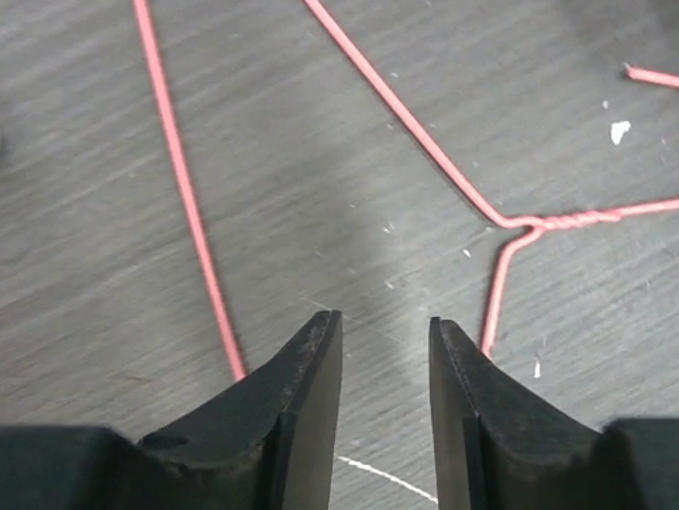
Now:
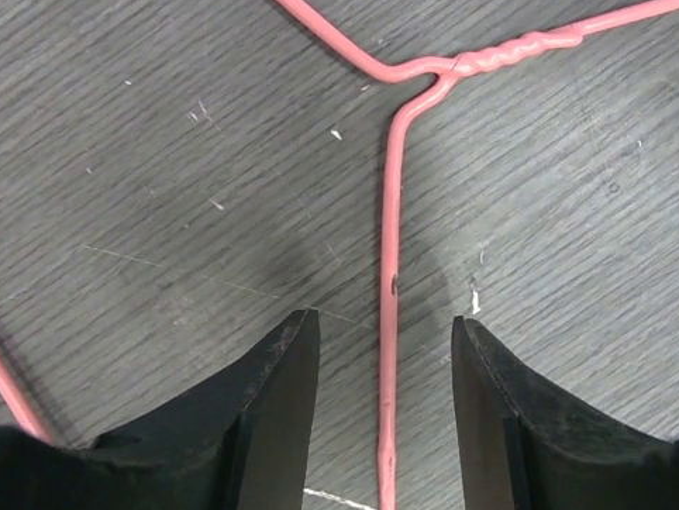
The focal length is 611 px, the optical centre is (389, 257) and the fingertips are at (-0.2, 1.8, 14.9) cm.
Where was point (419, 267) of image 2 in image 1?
[505, 342]
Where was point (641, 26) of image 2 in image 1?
[652, 215]
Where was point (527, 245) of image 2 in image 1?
[573, 338]
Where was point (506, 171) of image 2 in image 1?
[565, 289]
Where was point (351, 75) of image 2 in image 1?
[480, 220]
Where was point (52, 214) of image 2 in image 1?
[290, 276]
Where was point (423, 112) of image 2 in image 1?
[521, 246]
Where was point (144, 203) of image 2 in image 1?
[345, 277]
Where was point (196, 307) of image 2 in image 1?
[363, 347]
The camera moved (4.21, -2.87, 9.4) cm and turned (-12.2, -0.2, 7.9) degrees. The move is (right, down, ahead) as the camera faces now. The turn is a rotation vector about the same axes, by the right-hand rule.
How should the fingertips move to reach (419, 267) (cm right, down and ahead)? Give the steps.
Same point in image 1: (505, 342)
Lens distortion: small
With the camera's turn undone = (505, 342) rotated by (12.2, 0.2, -7.9) degrees = (508, 195)
Disparity in x = 508 - 419 = 89 px
Pixels from centre = 508 - 389 = 119 px
Depth = (focal length * move right - pixels from centre * move ahead) / disparity = (611 * 4.21 - 119 * 9.4) / 89 = (2572.31 - 1118.6) / 89 = 1453.71 / 89 = 16.3 cm
Right of the camera = (x - centre x) * depth / focal length = (419 - 389) * 16.3 / 611 = 0.8 cm
Down from the camera = (y - centre y) * depth / focal length = (267 - 257) * 16.3 / 611 = 0.3 cm
From the fingertips = (right, down, depth) - fingertips = (0.8, 0.3, 16.3) - (-0.2, 1.8, 14.9) = (1.0, -1.5, 1.4) cm
If I closed now, would that point be between the fingertips? no
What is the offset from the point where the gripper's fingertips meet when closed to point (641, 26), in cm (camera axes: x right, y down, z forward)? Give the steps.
Same point in image 1: (652, 215)
Lens distortion: small, but the parallax is too slight for a reliable depth
Depth by eye: about 15.4 cm
Right of the camera = (x - centre x) * depth / focal length = (641 - 389) * 15.4 / 611 = 6.4 cm
Down from the camera = (y - centre y) * depth / focal length = (26 - 257) * 15.4 / 611 = -5.8 cm
From the fingertips = (right, down, depth) - fingertips = (6.4, -5.8, 15.4) - (-0.2, 1.8, 14.9) = (6.6, -7.6, 0.5) cm
If I closed now, would that point be between the fingertips? no
